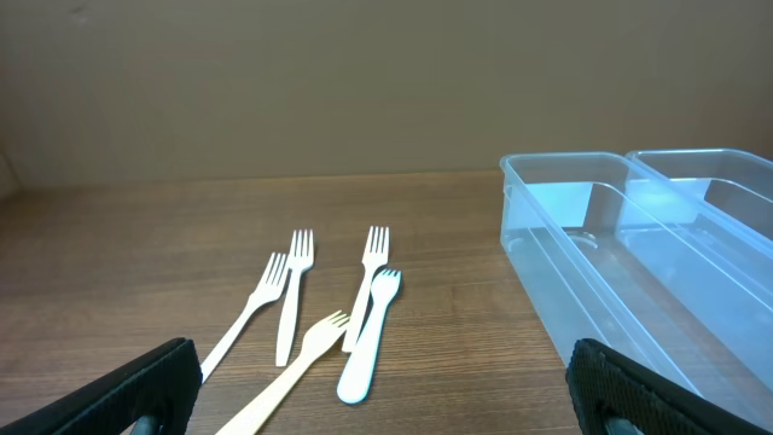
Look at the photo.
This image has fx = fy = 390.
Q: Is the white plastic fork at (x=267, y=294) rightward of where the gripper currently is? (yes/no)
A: no
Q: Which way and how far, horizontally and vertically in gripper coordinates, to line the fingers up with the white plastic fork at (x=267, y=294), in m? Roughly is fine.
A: 0.12 meters to the left; 0.16 meters down
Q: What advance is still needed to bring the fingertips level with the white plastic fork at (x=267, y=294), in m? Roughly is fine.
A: approximately 0.24 meters
